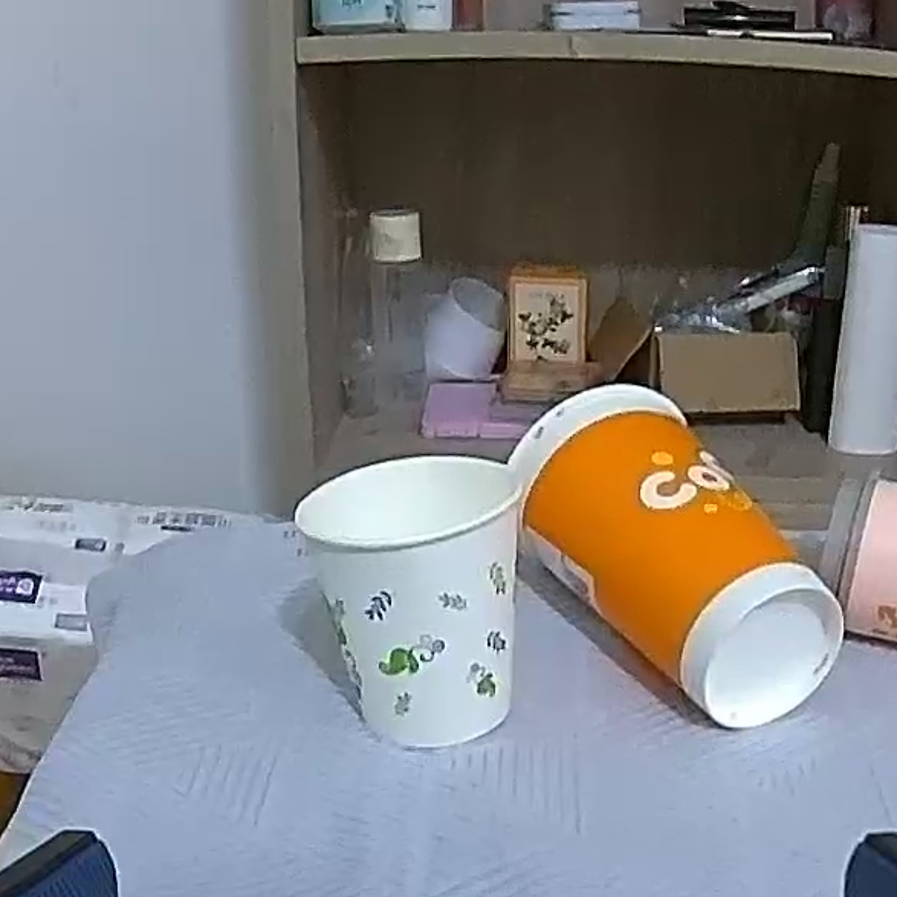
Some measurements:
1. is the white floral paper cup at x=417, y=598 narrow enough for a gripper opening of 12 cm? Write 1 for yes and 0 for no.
1
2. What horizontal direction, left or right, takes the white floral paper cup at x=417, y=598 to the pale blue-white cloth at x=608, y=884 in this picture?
right
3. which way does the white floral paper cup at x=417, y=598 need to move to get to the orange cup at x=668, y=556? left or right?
right
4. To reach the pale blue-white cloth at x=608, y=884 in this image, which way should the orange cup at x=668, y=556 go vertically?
down
